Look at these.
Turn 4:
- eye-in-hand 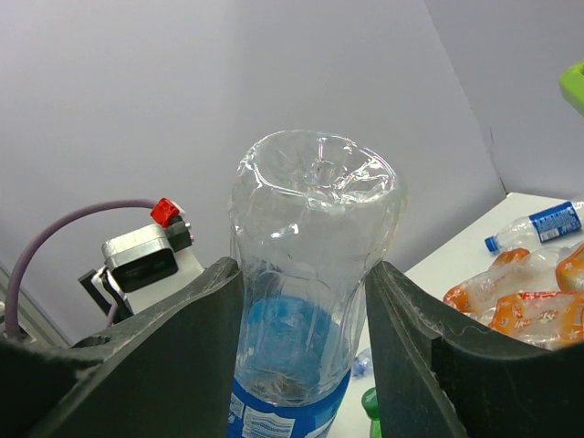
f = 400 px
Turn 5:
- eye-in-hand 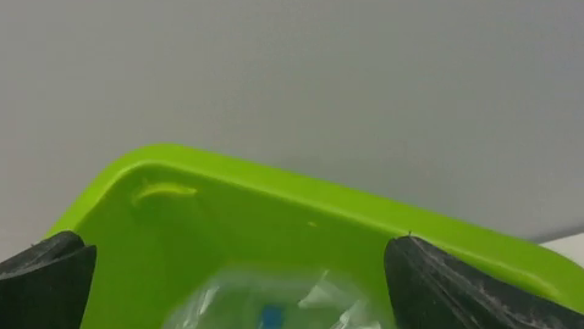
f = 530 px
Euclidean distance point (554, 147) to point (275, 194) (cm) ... 34.1
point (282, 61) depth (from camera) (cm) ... 40.6
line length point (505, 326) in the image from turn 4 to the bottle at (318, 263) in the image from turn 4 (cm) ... 57.3
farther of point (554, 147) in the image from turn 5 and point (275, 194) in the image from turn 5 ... point (554, 147) in the image from turn 5
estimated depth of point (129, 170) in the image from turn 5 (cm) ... 33.6
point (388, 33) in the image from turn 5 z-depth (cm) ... 40.1
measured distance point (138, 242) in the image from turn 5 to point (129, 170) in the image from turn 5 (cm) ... 5.3
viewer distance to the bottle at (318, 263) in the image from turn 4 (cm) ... 11.5
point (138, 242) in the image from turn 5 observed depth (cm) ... 35.6
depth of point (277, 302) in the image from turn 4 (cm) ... 11.9
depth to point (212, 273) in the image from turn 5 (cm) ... 40.7
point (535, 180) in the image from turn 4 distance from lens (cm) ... 89.3
